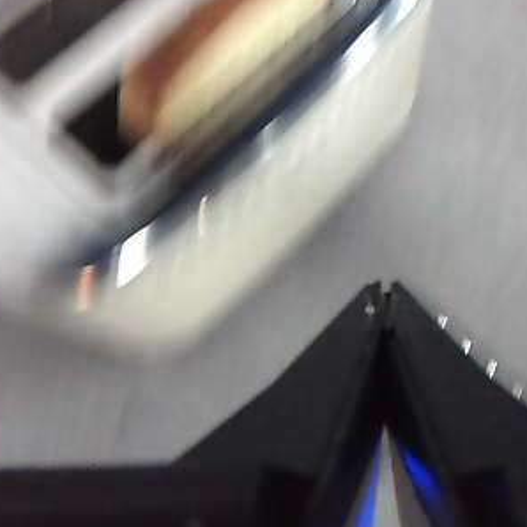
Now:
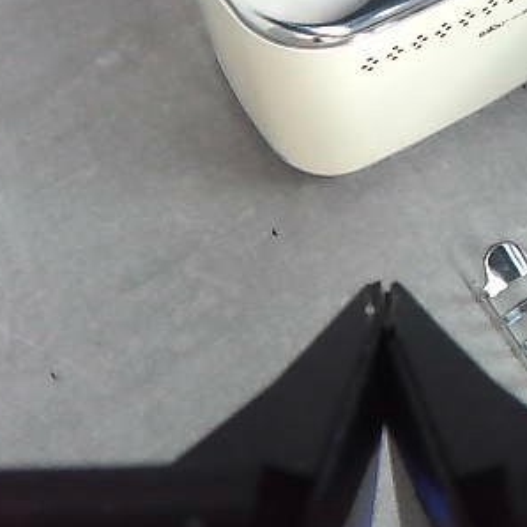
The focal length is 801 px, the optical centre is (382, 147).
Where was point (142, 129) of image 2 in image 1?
out of view
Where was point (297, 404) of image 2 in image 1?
on the gripper
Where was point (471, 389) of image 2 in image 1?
on the gripper
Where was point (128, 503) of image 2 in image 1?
on the gripper
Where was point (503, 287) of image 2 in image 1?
hidden
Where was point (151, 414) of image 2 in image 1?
out of view
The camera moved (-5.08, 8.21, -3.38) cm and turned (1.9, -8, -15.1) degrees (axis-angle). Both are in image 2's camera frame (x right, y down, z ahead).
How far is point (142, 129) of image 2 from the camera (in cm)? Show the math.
Same point in image 1: out of view, so can't triangulate
Estimated depth ≈ 52.5 cm
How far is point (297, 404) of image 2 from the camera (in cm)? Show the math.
Same point in image 1: it moves with the camera, so can't triangulate
Estimated depth ≈ 9.1 cm
